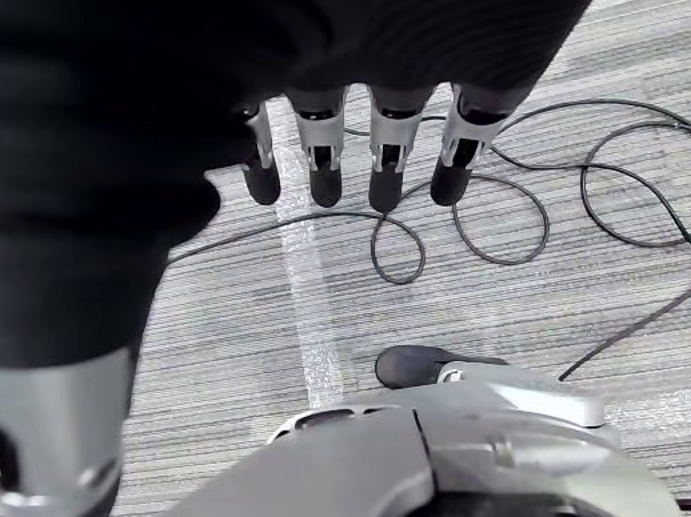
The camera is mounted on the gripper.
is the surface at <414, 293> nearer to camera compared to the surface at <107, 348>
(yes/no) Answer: no
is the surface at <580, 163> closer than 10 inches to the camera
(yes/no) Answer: no
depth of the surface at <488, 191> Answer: around 24.1 inches
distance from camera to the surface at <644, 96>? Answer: around 23.7 inches
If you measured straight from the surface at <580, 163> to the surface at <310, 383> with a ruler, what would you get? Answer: around 19.9 inches
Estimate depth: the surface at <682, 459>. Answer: around 21.7 inches
